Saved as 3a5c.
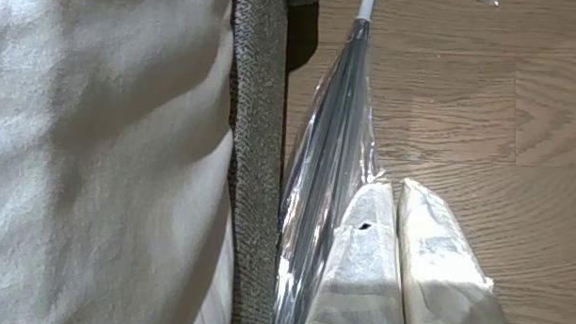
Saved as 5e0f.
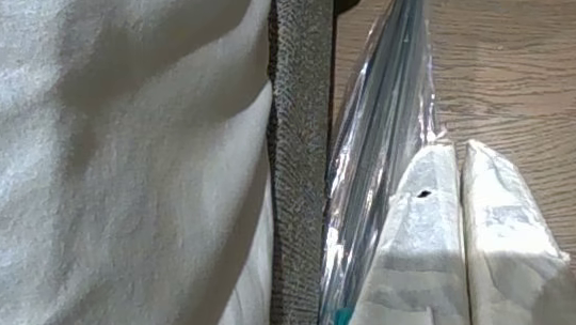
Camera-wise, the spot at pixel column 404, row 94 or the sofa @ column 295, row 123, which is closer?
The sofa @ column 295, row 123.
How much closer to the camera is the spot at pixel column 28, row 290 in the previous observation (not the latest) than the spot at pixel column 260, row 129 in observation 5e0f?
17.3 cm.
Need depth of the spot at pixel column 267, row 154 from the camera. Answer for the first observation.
48.5 cm.
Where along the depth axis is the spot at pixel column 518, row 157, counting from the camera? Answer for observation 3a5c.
68.9 cm.
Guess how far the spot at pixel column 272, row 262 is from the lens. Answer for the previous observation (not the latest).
50.7 cm.
